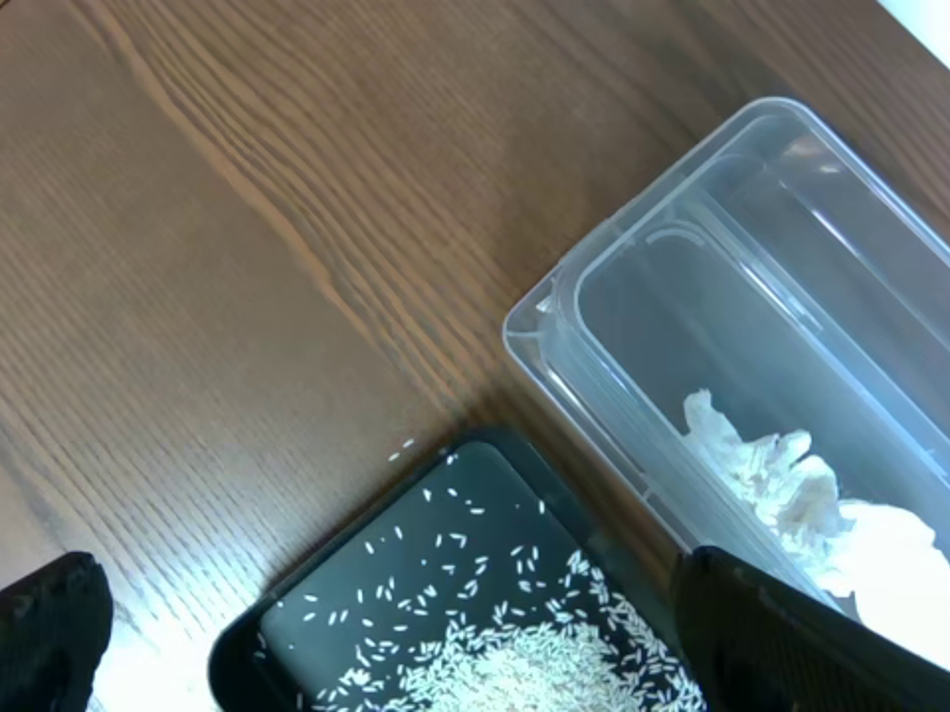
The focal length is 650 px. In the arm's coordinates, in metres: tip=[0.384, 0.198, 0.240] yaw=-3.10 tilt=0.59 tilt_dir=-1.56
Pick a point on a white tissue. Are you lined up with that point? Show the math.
White tissue: at (859, 544)
Going straight down, the gripper lands at: (374, 481)
Offset right in the picture ≈ 0.227 m
Offset up in the picture ≈ -0.025 m
Picture right, in the arm's axes = (cos(yaw), sin(yaw)) = (cos(-3.10), sin(-3.10)) = (-0.999, -0.042)
Picture up, in the arm's axes = (-sin(yaw), cos(yaw)) = (0.042, -0.999)
Move = offset right × picture right + offset up × picture up = 0.227 × (-0.999, -0.042) + (-0.025) × (0.042, -0.999) = (-0.228, 0.015) m
Goal = tip + move = (0.384, 0.198) + (-0.228, 0.015) = (0.156, 0.213) m
Length of the move = √((-0.228)² + 0.015²) = 0.228 m
Lined up (within 0.02 m)? 0.228 ≥ 0.02, so no
